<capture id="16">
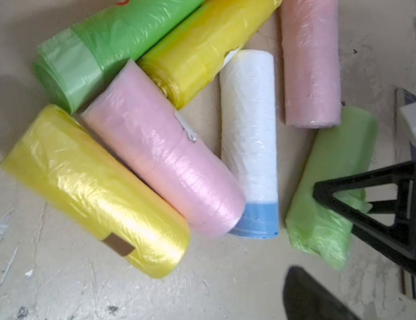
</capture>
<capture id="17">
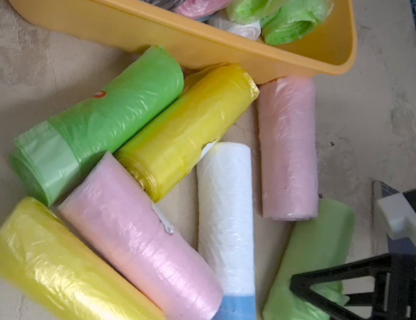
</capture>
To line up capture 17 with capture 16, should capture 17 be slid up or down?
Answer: Up
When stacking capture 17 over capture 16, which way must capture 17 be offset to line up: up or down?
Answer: Up
